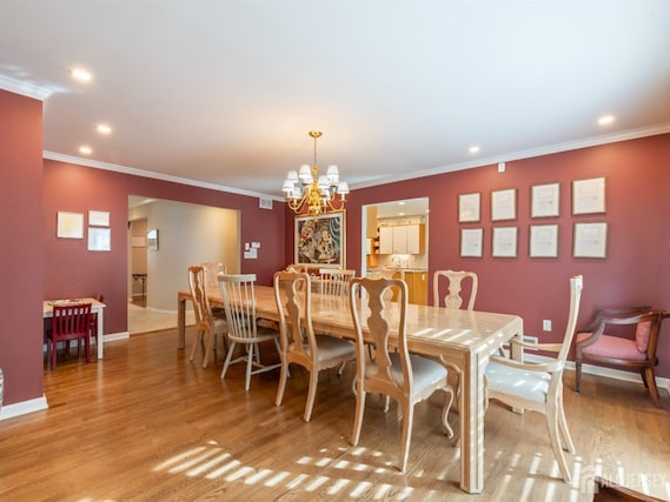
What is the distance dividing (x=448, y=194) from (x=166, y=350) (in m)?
4.22

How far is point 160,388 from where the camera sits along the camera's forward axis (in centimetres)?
286

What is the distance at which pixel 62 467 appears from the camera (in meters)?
1.78

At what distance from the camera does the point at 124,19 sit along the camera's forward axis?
1.66 meters

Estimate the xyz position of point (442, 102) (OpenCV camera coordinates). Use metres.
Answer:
(0.86, -1.20, 2.63)

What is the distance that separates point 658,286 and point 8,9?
5.16 metres

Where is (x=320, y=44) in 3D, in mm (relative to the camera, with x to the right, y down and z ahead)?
(-84, -1198, 1873)

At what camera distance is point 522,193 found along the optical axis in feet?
12.7

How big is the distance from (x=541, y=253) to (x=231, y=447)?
12.0 feet

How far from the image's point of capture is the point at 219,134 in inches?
127

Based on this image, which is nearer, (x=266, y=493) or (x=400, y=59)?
(x=266, y=493)

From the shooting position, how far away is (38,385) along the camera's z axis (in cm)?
243

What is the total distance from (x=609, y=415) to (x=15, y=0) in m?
4.46

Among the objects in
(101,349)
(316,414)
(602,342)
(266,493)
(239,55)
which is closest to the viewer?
(266,493)

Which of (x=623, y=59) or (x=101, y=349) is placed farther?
(x=101, y=349)

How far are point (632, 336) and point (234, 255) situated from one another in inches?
255

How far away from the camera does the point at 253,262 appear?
625 centimetres

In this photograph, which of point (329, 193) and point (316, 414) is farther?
point (329, 193)

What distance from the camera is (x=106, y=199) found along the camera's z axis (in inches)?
172

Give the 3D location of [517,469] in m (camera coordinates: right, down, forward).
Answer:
(1.02, 1.23, 1.85)

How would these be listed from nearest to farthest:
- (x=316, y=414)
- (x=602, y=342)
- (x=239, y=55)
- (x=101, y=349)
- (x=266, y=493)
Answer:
1. (x=266, y=493)
2. (x=239, y=55)
3. (x=316, y=414)
4. (x=602, y=342)
5. (x=101, y=349)

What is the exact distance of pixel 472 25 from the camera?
174cm

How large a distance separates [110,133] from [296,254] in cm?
384
